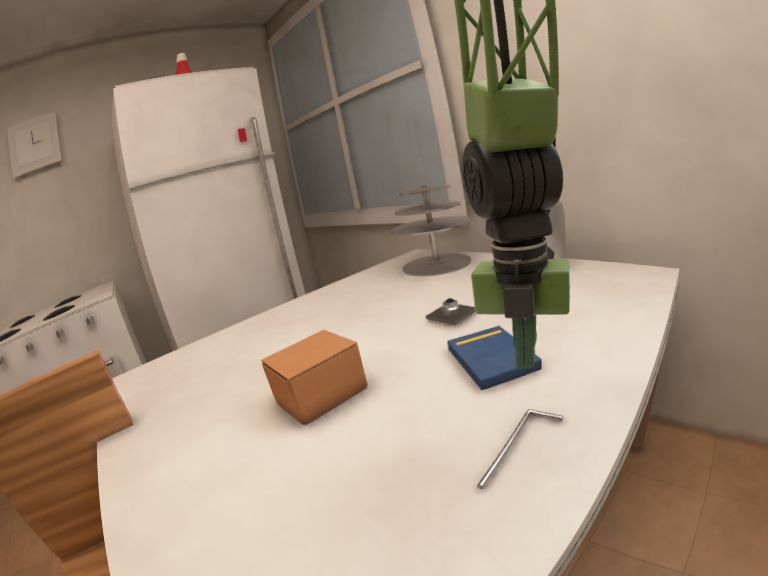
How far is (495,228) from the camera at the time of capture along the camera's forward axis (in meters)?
0.367

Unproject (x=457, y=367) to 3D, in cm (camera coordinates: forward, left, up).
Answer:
(72.0, -14.9, -16.1)

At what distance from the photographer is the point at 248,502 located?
0.453 m

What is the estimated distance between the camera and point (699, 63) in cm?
70.7

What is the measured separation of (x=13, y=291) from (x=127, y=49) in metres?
1.768

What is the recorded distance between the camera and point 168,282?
4.864 ft

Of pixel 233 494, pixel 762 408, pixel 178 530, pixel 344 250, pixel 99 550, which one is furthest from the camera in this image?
pixel 344 250

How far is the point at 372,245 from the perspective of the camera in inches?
90.50

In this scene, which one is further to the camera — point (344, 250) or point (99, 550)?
point (344, 250)

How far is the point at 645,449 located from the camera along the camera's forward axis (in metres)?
1.107

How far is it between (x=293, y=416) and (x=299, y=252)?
2340mm

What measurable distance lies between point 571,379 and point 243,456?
596mm

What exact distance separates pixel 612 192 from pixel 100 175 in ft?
9.068

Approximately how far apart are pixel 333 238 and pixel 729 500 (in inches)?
106.08

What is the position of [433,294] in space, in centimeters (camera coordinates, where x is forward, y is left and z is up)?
(114.8, -15.6, -2.0)

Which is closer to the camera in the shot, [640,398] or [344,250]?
[640,398]

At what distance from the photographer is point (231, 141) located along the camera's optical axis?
159.4cm

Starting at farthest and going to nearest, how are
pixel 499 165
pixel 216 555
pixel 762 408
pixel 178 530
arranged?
pixel 762 408
pixel 178 530
pixel 216 555
pixel 499 165

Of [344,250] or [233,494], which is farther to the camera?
[344,250]

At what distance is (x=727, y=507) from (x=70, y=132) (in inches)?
147.23

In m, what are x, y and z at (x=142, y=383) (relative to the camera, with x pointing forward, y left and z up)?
(0.883, 0.704, -0.278)

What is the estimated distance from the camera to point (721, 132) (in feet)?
2.451

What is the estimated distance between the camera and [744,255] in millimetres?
809
